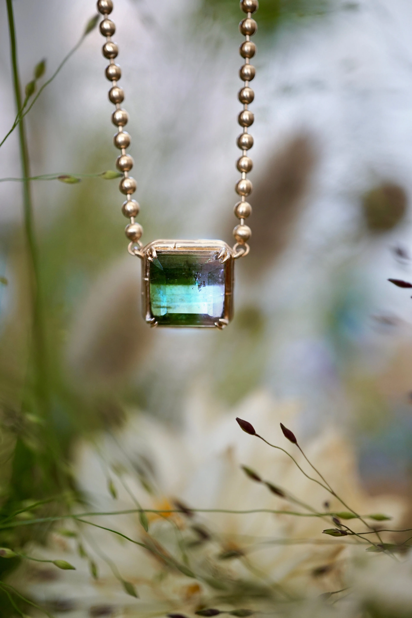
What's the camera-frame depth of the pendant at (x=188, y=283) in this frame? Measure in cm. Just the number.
9.1
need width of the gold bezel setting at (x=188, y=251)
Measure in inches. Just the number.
0.5
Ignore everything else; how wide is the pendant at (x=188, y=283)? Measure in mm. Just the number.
12
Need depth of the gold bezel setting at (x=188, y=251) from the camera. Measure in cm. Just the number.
9.0
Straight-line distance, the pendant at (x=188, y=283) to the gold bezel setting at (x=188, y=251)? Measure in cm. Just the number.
0.4
